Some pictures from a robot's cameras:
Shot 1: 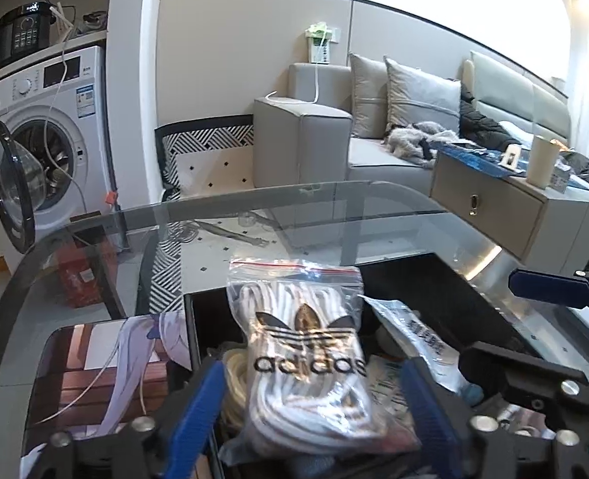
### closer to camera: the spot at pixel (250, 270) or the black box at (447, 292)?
The spot at pixel (250, 270)

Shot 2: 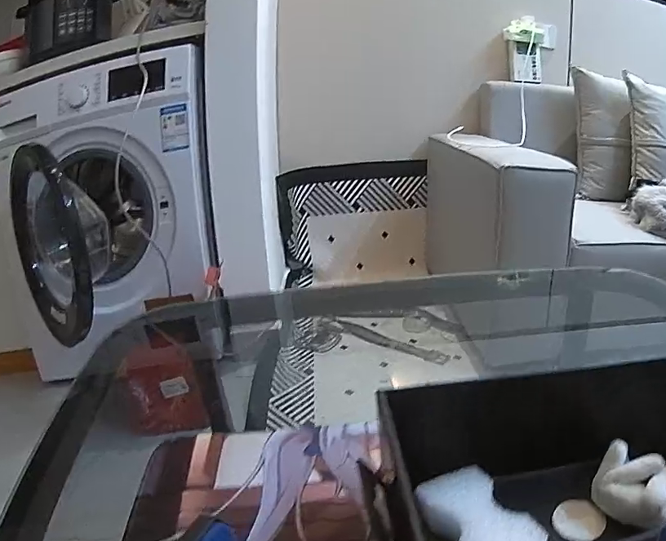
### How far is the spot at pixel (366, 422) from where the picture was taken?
33.1 cm

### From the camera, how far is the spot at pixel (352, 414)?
34.4 cm

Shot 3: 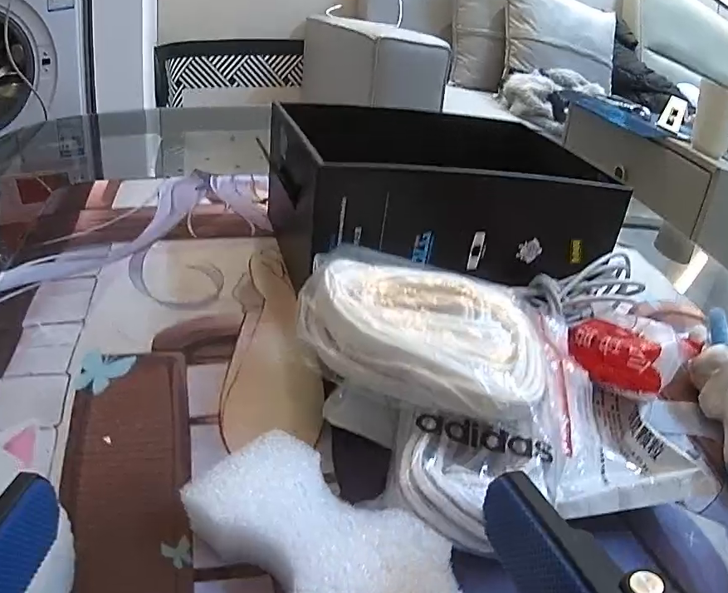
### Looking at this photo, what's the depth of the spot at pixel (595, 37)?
143.6 cm

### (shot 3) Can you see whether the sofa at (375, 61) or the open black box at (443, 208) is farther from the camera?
The sofa

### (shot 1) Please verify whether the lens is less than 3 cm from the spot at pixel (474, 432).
No

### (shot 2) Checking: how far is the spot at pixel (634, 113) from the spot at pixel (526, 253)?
72.0 cm

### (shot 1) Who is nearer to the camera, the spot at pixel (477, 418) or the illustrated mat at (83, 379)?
The spot at pixel (477, 418)

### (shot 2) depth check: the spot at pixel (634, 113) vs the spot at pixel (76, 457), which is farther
The spot at pixel (634, 113)

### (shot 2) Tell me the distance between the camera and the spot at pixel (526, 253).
105.6 cm

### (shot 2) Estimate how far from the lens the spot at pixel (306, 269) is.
181.0 cm

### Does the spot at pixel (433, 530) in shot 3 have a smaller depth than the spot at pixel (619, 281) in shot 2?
Yes

